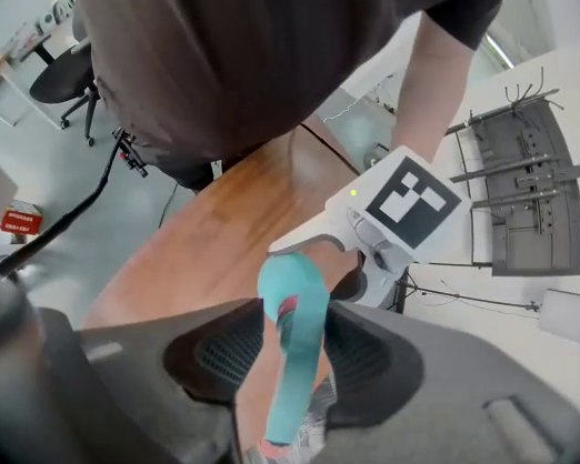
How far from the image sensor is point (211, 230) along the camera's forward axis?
0.328 metres

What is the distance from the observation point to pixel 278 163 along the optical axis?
0.402 meters

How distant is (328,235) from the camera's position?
163 mm

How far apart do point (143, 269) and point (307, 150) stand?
1.590 feet

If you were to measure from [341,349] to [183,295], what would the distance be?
0.322m

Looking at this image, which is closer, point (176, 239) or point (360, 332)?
point (360, 332)

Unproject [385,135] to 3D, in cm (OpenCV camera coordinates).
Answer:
(131.6, -130.6, 190.8)

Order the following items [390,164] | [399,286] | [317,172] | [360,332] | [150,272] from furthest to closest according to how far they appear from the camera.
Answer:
1. [399,286]
2. [317,172]
3. [150,272]
4. [390,164]
5. [360,332]

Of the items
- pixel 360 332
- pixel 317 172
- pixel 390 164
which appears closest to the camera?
pixel 360 332

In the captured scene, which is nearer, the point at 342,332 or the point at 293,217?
the point at 342,332

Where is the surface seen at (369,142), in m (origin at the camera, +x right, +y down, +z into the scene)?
(0.958, -1.063, 1.736)

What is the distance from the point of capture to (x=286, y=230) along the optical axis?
0.405 meters

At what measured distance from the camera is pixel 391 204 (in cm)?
10.3

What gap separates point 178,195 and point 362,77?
7.241 feet

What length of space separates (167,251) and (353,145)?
187.8cm

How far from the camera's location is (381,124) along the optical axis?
6.325 ft

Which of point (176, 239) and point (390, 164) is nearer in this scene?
point (390, 164)

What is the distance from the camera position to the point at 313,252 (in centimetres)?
43.6

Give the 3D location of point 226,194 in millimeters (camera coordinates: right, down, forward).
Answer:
(-138, -78, 344)

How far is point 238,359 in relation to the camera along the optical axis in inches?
3.19

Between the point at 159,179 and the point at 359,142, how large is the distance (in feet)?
6.374

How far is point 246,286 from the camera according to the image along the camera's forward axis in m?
0.354
